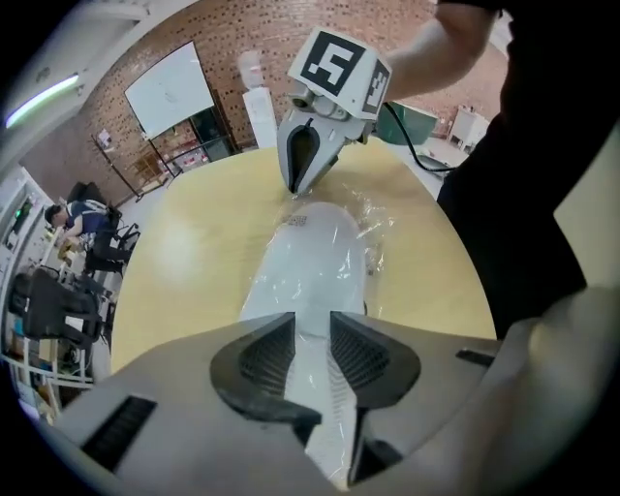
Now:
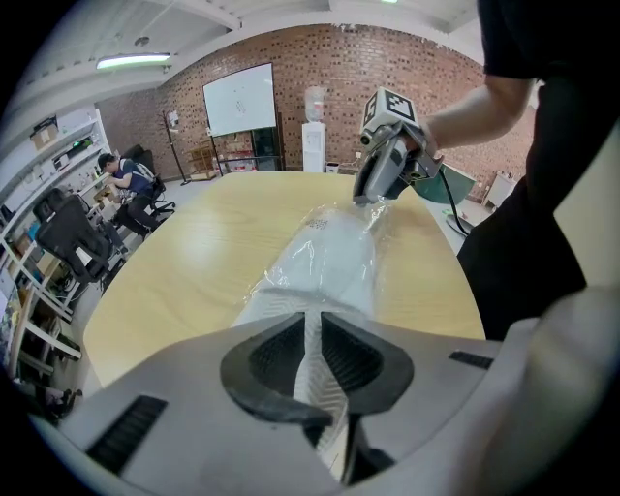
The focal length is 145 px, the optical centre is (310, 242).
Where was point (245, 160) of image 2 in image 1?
[192, 151]
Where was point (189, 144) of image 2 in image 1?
[129, 157]
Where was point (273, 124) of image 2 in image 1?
[211, 104]
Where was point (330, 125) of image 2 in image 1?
[274, 87]
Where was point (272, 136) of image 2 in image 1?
[213, 116]
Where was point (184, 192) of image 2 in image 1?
[142, 209]
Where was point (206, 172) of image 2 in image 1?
[157, 179]
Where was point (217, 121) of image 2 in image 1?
[150, 122]
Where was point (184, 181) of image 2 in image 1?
[138, 197]
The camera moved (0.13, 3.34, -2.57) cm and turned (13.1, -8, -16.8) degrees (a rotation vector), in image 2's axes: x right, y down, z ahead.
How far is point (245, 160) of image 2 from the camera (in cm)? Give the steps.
In image 1: (192, 151)
Lens distortion: too large to triangulate
Estimated depth ≈ 219.3 cm
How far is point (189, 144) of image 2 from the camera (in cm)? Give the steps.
In image 1: (129, 157)
Lens distortion: too large to triangulate
Estimated depth ≈ 225.3 cm
